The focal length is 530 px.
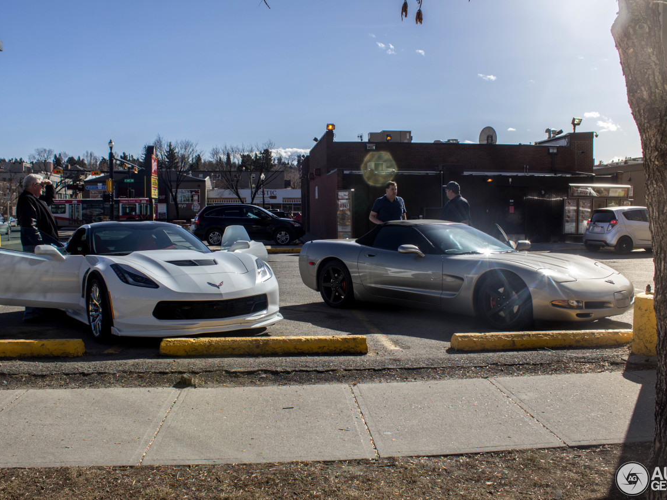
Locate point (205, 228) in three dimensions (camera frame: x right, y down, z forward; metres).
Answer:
(-4.75, -0.81, 19.64)

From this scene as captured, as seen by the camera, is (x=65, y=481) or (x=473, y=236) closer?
(x=65, y=481)

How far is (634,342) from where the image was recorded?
4.56 meters

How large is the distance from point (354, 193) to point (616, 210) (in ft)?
30.8

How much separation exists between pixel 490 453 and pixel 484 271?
3.13 meters

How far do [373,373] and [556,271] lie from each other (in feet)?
8.41

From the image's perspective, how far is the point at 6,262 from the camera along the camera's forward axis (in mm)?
5849

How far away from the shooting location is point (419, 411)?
3429mm

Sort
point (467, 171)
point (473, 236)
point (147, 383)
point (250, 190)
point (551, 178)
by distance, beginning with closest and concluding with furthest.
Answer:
point (147, 383) < point (473, 236) < point (551, 178) < point (467, 171) < point (250, 190)

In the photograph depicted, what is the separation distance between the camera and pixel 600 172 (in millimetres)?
50796

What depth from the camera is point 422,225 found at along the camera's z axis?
680cm

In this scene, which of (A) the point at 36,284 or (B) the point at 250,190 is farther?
(B) the point at 250,190

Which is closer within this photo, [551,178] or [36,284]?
[36,284]

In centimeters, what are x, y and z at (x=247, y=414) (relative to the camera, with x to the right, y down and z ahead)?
(-55, 105, 340)

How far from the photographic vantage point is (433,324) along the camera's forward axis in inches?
242

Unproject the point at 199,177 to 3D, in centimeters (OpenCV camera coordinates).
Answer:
(-1782, -962, 7053)

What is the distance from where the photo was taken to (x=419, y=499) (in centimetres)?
246

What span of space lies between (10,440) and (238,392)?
1.40m

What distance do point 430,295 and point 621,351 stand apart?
6.88 ft

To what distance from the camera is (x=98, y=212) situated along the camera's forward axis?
168ft

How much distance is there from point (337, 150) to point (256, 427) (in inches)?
951

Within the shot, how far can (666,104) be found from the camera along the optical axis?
6.82 feet

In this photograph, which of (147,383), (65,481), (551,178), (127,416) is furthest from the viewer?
(551,178)
